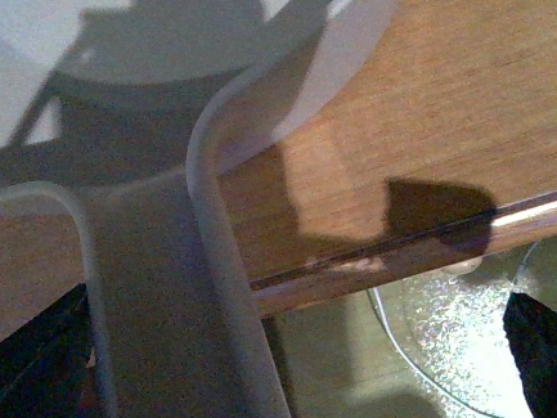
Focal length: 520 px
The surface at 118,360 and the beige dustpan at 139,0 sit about 15cm from each other.
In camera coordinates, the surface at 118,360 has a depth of 9cm.
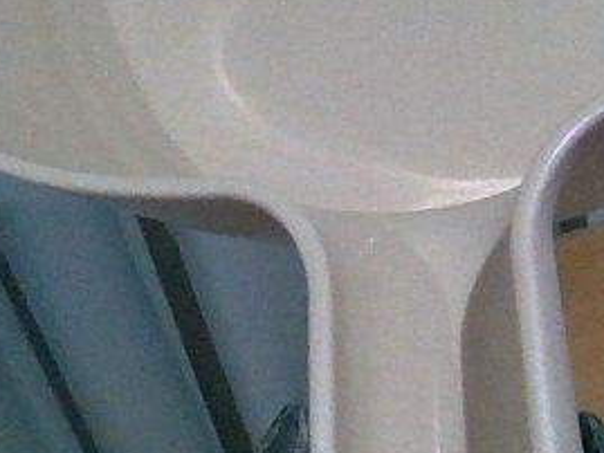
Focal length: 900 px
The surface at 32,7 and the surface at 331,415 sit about 16cm from each other.
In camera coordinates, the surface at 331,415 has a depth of 9cm.
